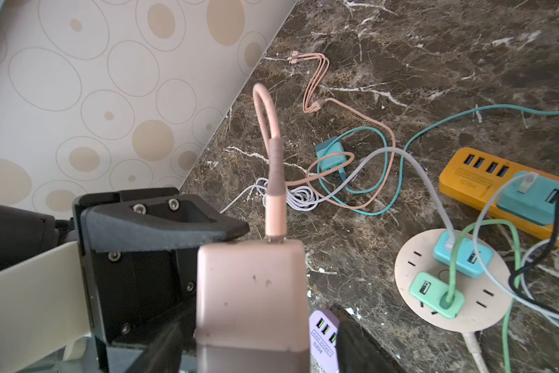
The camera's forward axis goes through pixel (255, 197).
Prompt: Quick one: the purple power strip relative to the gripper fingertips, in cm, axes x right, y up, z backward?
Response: [8.8, -10.3, -22.3]

